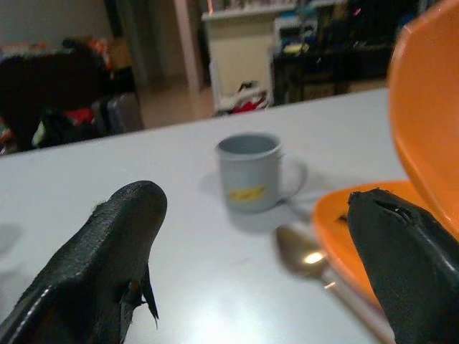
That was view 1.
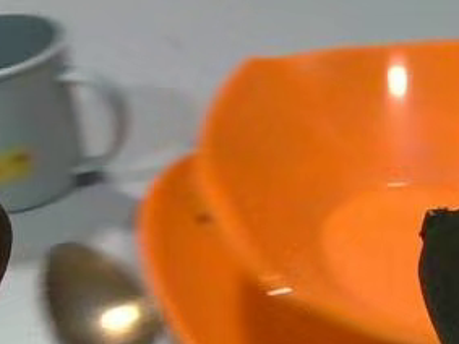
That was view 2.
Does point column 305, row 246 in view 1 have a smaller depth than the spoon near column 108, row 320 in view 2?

no

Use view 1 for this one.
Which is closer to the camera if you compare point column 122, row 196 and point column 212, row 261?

point column 122, row 196

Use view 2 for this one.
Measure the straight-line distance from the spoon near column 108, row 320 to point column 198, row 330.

0.034m

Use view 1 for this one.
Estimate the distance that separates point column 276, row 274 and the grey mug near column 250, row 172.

0.117m

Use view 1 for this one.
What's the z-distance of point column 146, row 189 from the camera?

0.088m

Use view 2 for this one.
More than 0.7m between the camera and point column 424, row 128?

no

